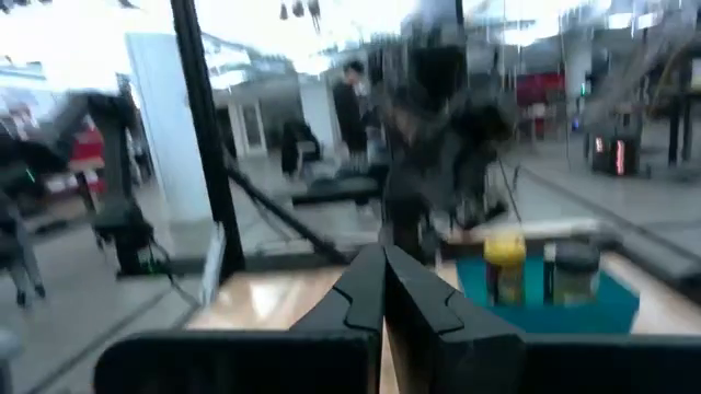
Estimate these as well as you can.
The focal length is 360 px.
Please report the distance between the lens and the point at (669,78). About 383.6 cm.
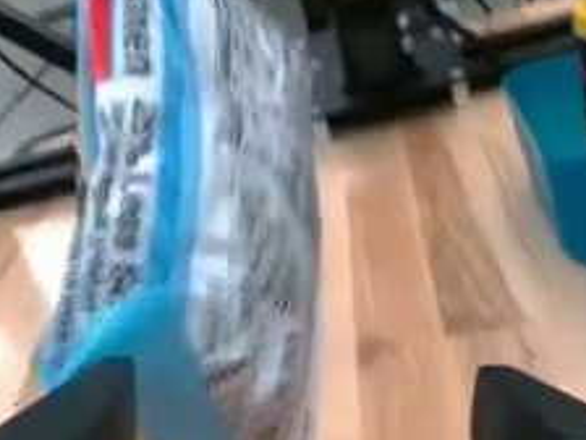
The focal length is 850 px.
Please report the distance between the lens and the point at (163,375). About 12.1 cm.
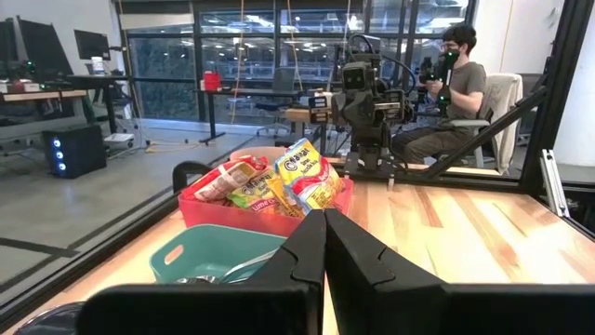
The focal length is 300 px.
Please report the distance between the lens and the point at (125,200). About 262.6 cm.
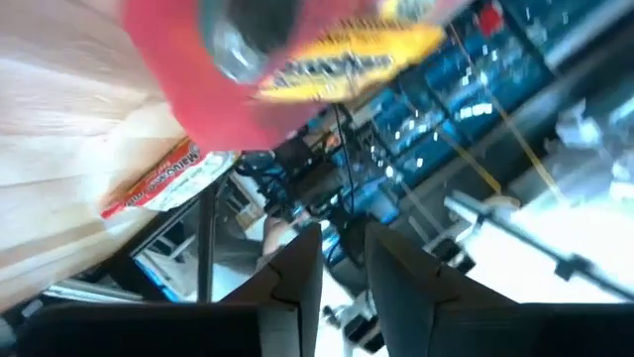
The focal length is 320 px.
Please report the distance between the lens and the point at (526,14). About 387.3 cm.
